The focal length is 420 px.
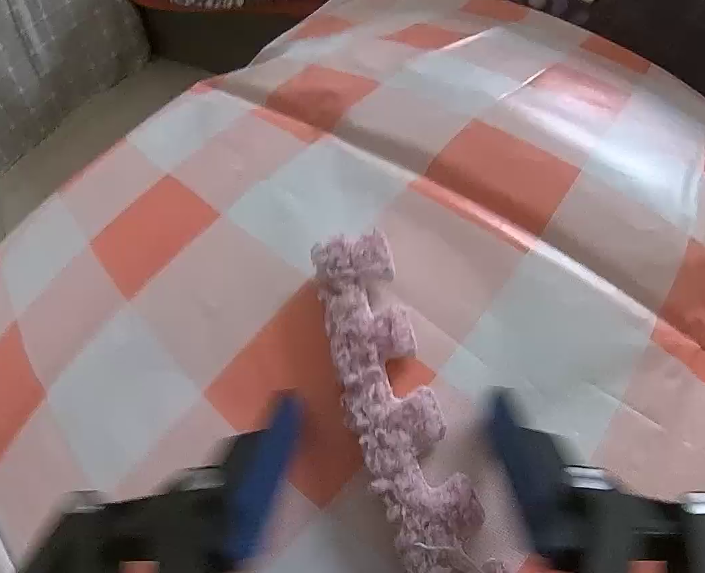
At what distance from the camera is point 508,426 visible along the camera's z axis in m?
0.10

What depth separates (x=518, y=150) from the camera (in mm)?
170

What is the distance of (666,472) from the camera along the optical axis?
0.10 meters

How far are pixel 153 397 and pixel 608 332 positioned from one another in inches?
6.40

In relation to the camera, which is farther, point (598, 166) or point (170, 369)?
point (598, 166)

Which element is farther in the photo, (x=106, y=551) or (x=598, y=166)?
(x=598, y=166)

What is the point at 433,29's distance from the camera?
263 millimetres

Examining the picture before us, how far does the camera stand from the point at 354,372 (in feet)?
0.40

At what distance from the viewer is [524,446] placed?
0.09m

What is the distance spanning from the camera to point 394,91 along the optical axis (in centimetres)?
20.4

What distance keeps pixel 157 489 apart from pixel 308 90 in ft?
0.68

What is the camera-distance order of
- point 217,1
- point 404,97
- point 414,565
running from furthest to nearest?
point 217,1
point 404,97
point 414,565

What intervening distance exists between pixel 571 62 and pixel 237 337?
0.27 metres

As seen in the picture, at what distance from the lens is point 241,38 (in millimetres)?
659

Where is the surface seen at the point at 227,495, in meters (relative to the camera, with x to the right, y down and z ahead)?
(-0.026, 0.041, 0.073)

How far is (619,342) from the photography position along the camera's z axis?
0.401ft

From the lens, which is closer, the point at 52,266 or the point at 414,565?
the point at 414,565

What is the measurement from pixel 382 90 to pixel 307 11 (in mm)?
379

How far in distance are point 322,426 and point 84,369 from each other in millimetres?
103

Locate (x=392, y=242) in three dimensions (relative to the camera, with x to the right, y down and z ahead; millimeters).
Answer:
(15, -16, 156)

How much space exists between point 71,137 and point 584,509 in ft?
3.79

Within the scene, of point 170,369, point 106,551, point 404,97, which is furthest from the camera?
point 404,97

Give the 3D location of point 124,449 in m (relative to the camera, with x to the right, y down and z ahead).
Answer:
(-0.082, 0.056, 0.123)
